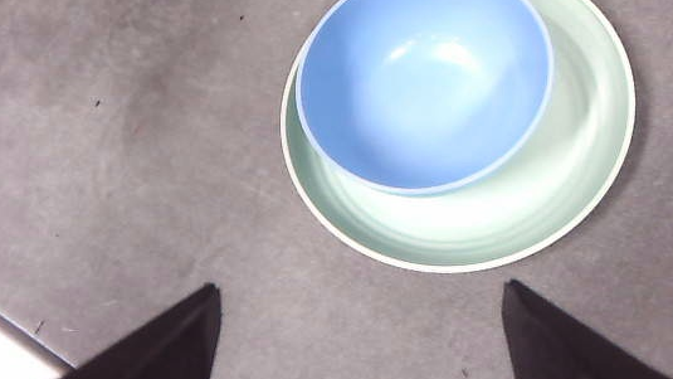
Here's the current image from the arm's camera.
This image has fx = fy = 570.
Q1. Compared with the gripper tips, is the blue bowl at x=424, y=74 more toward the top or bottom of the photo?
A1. top

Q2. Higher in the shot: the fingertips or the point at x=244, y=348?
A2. the fingertips

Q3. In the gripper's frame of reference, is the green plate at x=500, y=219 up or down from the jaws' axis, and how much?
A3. down 7.3 cm

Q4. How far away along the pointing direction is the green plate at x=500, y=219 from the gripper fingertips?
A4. 18.3 cm

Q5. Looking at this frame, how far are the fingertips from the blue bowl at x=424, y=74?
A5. 26.6 cm

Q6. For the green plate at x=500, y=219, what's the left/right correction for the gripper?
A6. right 7.8 cm

